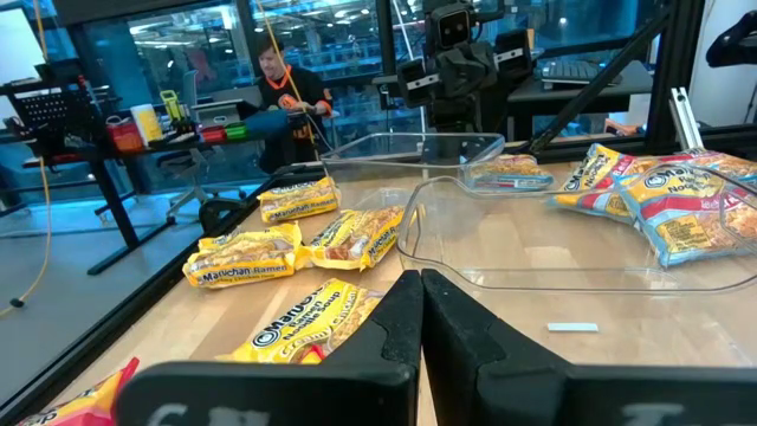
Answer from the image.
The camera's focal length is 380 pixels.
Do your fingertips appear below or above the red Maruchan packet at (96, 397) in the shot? In the shot, the fingertips are above the red Maruchan packet at (96, 397).
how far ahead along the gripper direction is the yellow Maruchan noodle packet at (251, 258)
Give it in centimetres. About 30.8 cm along the axis.
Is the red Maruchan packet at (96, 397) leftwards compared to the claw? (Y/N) Y
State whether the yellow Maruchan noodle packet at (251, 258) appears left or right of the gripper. Easy: left.
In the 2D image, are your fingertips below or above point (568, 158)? In the 2D image, the fingertips are below point (568, 158).
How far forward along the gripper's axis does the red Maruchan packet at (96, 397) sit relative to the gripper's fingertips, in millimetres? I'd say 108 mm.
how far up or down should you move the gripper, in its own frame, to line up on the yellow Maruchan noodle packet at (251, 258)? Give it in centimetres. You'd move 14.3 cm down.
